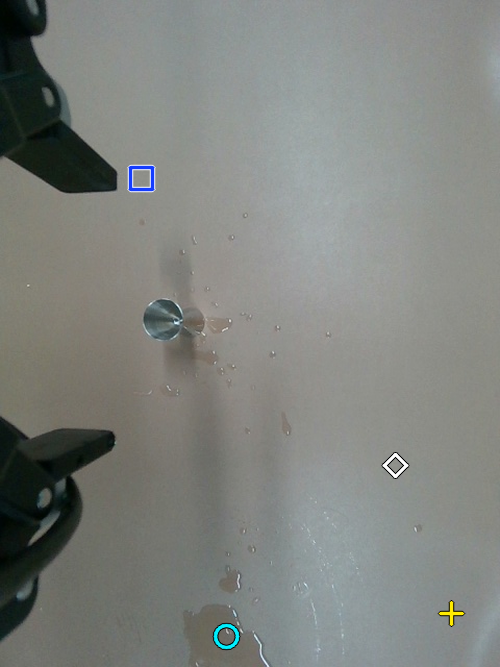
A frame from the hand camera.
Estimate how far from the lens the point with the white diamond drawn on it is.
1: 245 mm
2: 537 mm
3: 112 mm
2
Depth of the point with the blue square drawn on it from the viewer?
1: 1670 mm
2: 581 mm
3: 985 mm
2
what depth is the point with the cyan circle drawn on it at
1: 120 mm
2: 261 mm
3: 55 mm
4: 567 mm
4
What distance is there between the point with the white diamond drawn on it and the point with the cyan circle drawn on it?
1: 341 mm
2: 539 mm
1
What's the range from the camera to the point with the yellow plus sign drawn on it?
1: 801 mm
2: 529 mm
2
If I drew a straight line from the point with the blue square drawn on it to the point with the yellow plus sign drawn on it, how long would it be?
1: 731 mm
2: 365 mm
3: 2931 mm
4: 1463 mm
1
